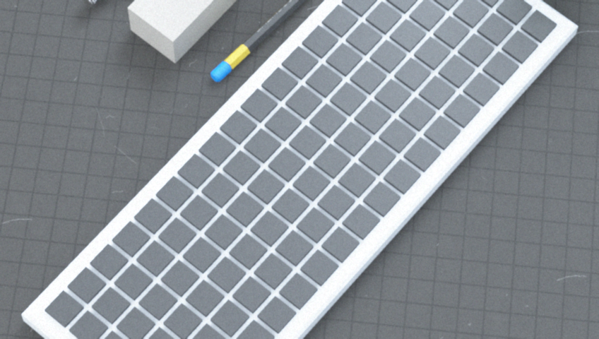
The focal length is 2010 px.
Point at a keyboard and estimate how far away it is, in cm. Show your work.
Pixel: (304, 172)
Edge pixels: (226, 102), (381, 251)
Apparent size = √((381 − 226)² + (251 − 102)²) = 215 px
Actual size ≈ 13.2 cm
Distance = focal length × actual size ÷ apparent size = 2010 × 13.2 ÷ 215 = 123.4 cm
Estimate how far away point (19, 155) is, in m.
1.206
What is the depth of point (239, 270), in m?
1.158
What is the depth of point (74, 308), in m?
1.147
